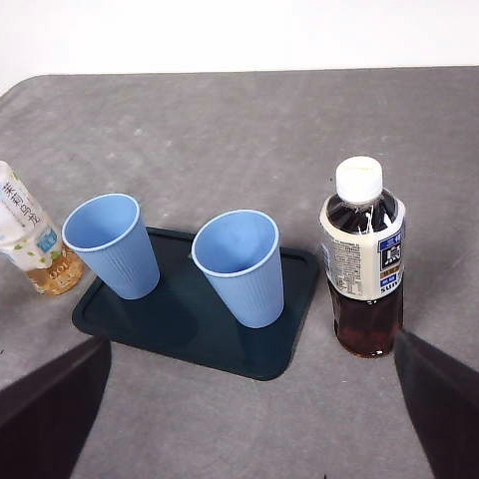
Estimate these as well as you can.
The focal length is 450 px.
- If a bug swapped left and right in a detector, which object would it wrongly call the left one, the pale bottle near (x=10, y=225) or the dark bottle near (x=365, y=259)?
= the dark bottle
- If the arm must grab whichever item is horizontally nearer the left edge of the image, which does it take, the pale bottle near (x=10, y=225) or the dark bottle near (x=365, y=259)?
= the pale bottle
